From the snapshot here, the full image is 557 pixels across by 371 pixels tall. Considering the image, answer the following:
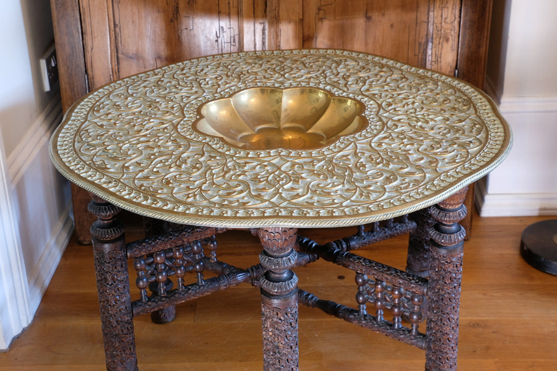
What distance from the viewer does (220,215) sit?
1.38 meters

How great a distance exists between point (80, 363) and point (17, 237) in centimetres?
45

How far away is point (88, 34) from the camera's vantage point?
2.39 m

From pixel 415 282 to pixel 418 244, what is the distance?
458mm

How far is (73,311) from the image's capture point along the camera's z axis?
2.27m

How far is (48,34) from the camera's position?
2648 millimetres

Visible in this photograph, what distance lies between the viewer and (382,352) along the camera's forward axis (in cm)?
207

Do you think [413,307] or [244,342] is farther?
[244,342]

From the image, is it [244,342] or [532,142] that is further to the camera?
[532,142]

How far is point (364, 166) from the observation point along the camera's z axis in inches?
61.0

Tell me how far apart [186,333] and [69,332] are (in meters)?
0.38

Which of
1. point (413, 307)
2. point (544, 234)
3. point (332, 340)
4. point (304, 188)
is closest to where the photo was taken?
point (304, 188)

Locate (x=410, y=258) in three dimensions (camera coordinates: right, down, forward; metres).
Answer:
(0.43, 0.24, 2.21)

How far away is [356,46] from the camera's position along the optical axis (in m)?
2.48

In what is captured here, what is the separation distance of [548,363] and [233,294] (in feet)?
3.41

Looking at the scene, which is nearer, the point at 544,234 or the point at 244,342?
the point at 244,342

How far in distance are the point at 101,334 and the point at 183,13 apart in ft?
3.78

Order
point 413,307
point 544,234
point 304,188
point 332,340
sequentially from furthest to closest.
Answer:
point 544,234, point 332,340, point 413,307, point 304,188

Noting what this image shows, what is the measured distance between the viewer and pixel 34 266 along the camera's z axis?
234 centimetres

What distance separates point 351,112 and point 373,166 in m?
0.38

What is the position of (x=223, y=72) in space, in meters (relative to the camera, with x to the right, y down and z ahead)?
(-0.17, -0.35, 2.11)

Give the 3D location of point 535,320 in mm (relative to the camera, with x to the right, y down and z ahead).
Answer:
(833, 439, 2193)

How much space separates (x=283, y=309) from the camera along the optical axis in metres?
1.56
